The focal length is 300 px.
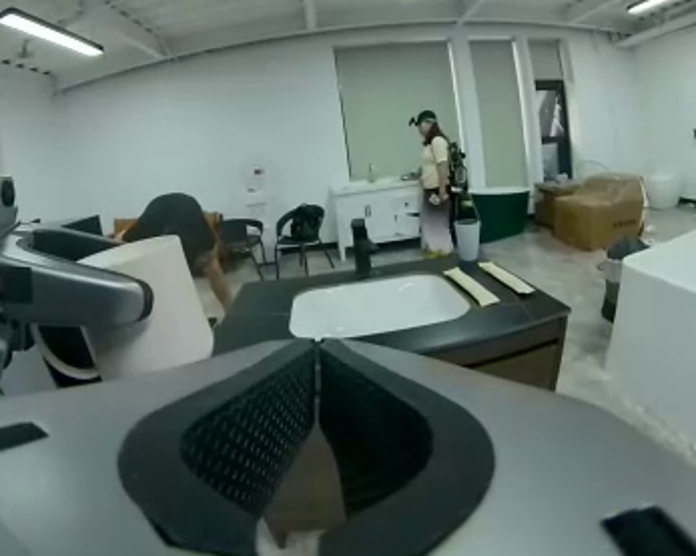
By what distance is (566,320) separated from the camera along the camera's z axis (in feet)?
2.005

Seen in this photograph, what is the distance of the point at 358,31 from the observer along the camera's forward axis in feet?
9.137

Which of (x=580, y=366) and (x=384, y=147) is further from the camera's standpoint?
(x=384, y=147)

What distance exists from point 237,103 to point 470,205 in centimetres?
279.2

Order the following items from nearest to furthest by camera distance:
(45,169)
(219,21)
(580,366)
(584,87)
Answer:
(580,366) < (219,21) < (45,169) < (584,87)

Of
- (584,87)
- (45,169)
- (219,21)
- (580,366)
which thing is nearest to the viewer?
(580,366)

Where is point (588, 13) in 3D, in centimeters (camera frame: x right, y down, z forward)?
(308.9, -292.9, 224.1)

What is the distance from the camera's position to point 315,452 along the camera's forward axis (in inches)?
24.29

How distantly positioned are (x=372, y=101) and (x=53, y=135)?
4.299m

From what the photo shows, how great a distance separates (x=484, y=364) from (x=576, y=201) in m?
2.887

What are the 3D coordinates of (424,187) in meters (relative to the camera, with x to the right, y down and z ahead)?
(0.742, -0.835, 2.780)

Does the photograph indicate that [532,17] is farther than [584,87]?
No

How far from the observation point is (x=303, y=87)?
2983mm

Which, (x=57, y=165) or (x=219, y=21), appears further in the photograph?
(x=57, y=165)

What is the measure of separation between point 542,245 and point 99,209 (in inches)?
208.02

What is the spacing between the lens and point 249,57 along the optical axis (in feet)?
9.069

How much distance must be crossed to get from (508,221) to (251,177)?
9.548ft

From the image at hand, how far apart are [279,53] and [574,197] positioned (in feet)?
11.920

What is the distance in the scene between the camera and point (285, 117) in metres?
3.084

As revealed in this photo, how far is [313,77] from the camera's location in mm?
2952

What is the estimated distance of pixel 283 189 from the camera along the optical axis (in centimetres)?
337.6

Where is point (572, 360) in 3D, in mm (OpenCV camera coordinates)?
(1138, 479, 1430)

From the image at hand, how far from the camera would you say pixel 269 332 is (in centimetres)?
74.7
